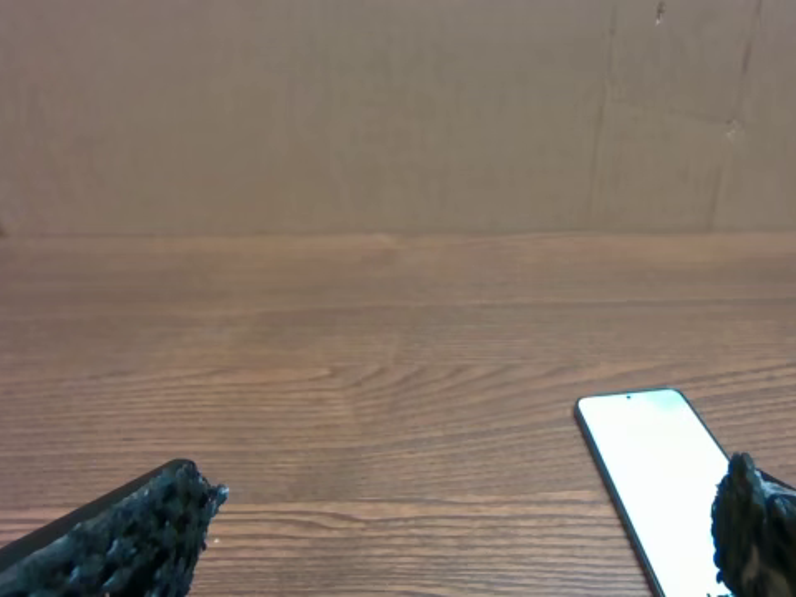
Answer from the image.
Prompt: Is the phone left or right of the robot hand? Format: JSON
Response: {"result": "right"}

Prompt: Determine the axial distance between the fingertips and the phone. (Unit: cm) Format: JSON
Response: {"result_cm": 17.2}

